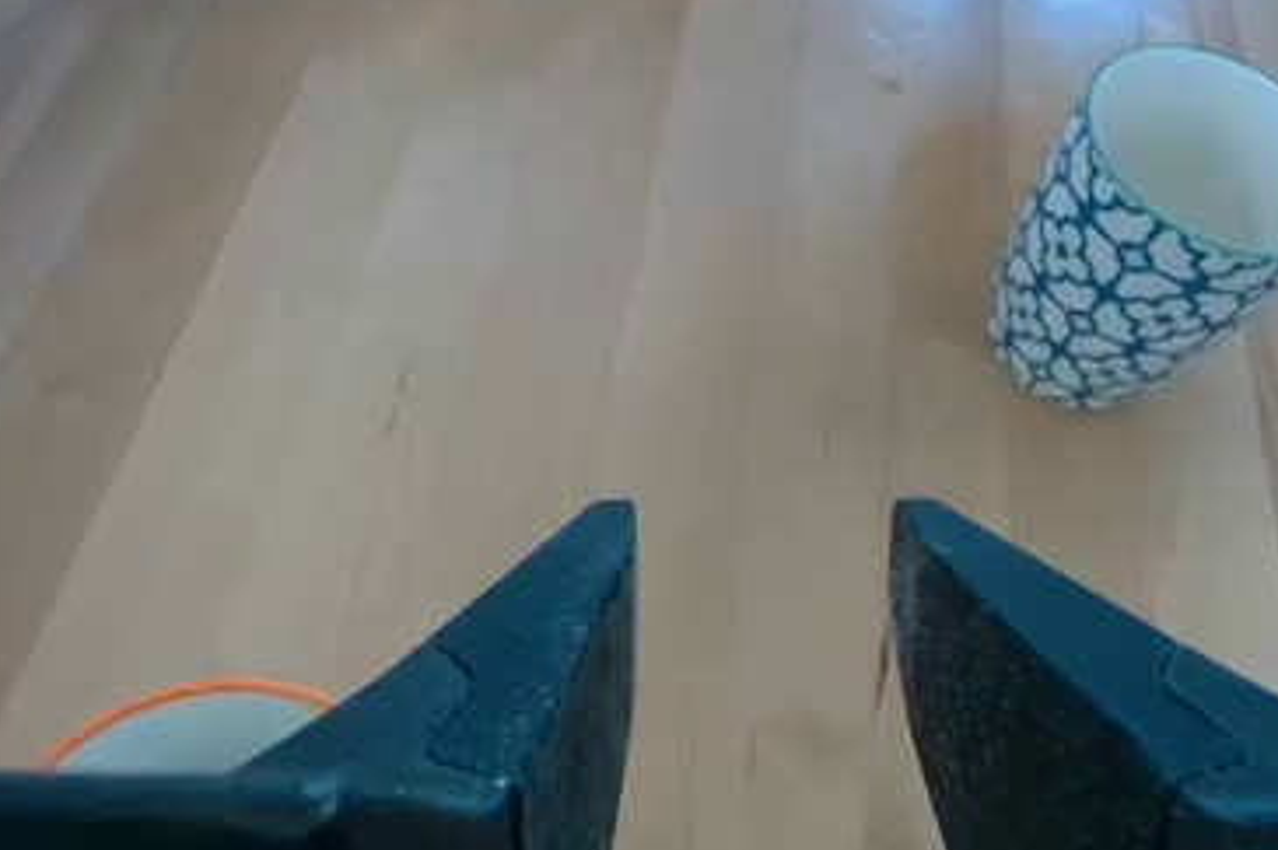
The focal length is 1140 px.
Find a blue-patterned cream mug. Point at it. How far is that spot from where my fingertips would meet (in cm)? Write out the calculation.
Where the fingertips would meet: pixel (759, 542), depth ≈ 11.0 cm
Blue-patterned cream mug: pixel (1139, 295), depth ≈ 33.8 cm
Ahead = object depth - fingertip depth = 33.8 - 11.0 = 22.8 cm
Right of the fingertips ≈ 13.5 cm
Down from the fingertips ≈ -3.4 cm
Distance = sqrt(ahead^2 + right^2 + down^2) = sqrt(22.8^2 + 13.5^2 + (-3.4)^2) = 26.7 cm
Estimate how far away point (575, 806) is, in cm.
7.2
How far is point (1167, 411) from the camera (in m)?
0.412
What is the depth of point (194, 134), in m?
0.414
